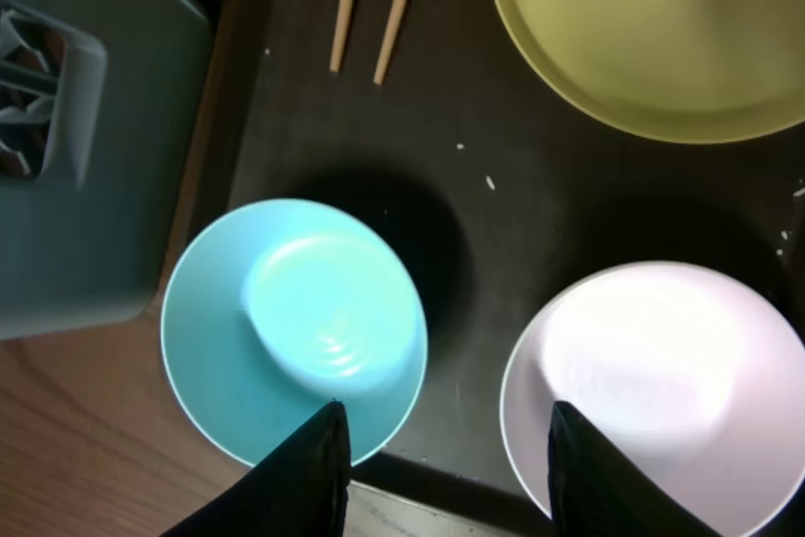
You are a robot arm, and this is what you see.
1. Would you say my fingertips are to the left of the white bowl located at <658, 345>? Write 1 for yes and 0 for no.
1
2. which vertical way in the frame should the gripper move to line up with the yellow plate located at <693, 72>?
Up
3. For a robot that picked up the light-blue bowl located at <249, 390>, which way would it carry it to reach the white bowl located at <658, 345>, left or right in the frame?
Right
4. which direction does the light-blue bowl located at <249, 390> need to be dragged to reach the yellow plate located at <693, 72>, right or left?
Right
